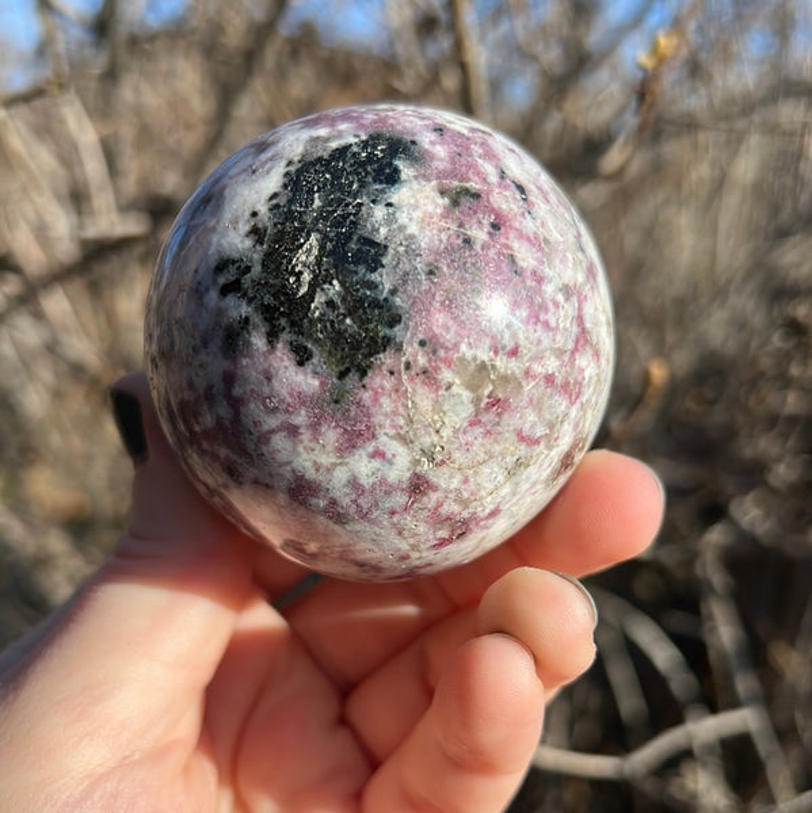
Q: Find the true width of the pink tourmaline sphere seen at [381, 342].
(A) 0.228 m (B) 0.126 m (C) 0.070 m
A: C
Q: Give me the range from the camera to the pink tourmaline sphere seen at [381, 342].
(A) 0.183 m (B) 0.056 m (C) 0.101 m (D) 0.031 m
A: A
